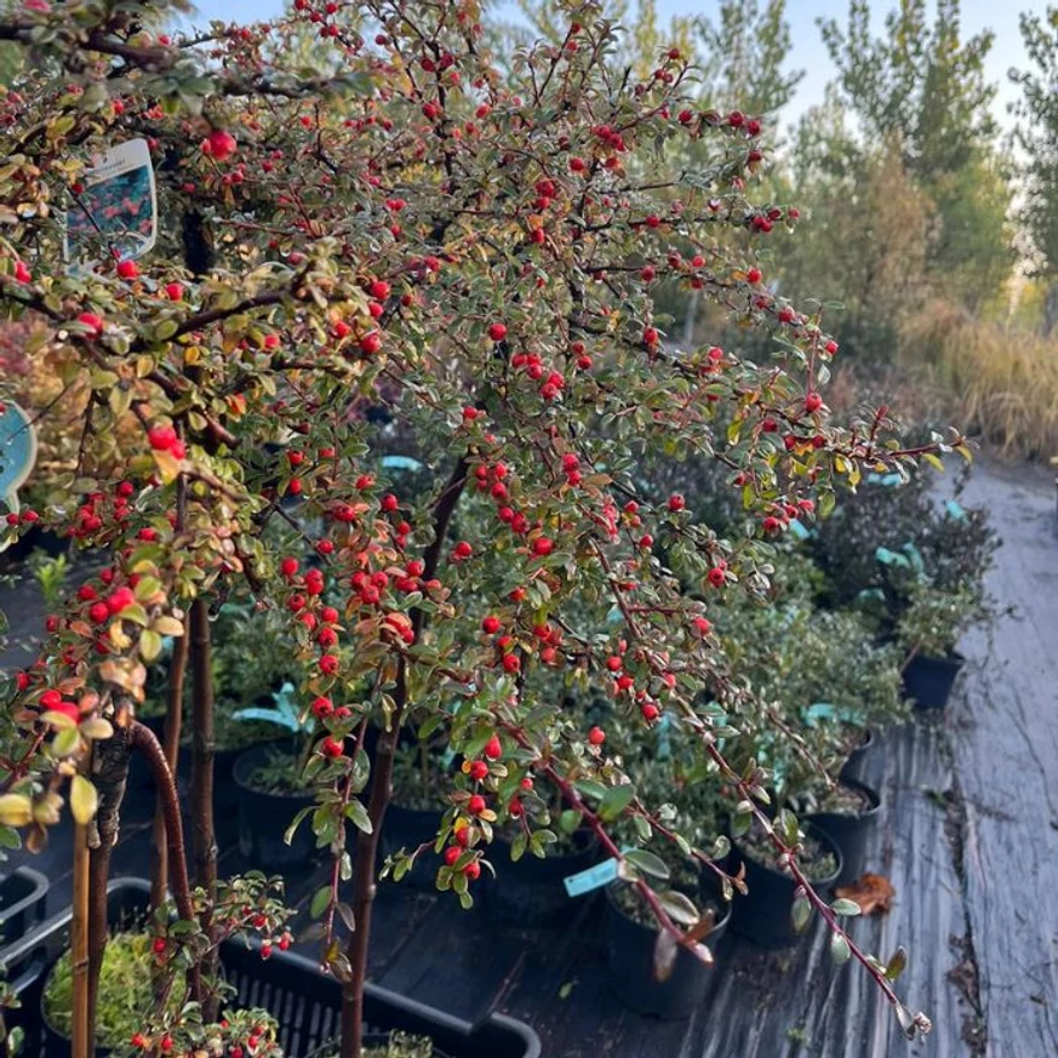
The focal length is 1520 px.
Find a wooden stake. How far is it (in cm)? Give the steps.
Pixel: (80, 947)
Edge pixels: (80, 823), (80, 1056)
Size in pixels = 1056 - 823 = 233 px
True size ≈ 18.2 cm
Depth = focal length × true size / size in pixels = 1520 × 18.2 / 233 = 118.7 cm
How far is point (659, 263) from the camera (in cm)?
136.4
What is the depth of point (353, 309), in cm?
102.5
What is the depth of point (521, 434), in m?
1.236
